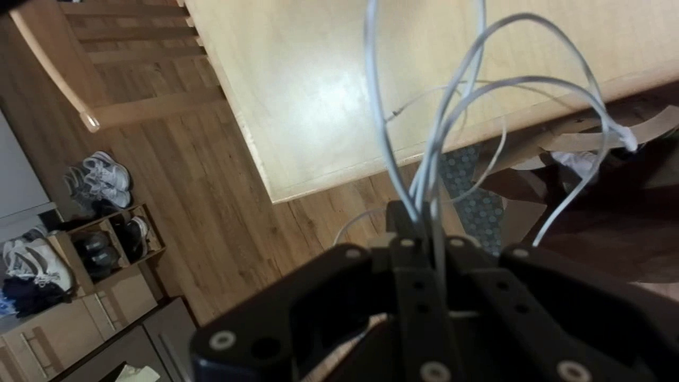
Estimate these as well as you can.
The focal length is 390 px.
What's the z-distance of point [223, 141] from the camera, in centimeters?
About 159 centimeters.
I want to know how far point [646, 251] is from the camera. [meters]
Maybe 0.45 meters.
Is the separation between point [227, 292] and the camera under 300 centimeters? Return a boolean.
true
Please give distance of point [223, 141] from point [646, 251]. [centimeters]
Looks like 144 centimeters.
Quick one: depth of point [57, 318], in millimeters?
Close to 1529 millimeters.
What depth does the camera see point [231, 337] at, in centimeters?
That's 9 centimeters.
